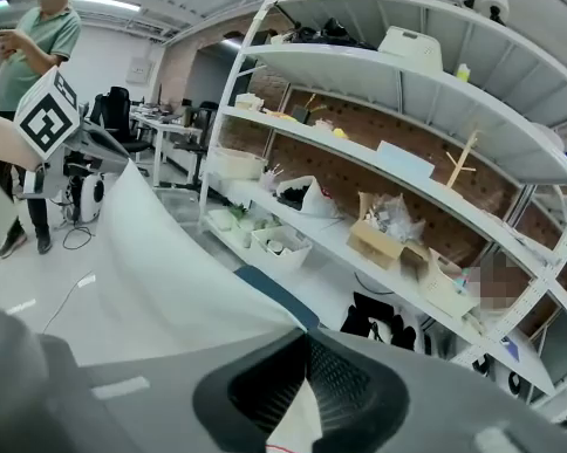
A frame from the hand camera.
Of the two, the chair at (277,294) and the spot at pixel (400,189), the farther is the spot at pixel (400,189).
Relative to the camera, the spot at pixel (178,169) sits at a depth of two hundred seventy-two centimetres.
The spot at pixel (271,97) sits one hundred fifty-five centimetres from the camera.
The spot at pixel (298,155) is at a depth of one hundred fifty-one centimetres.
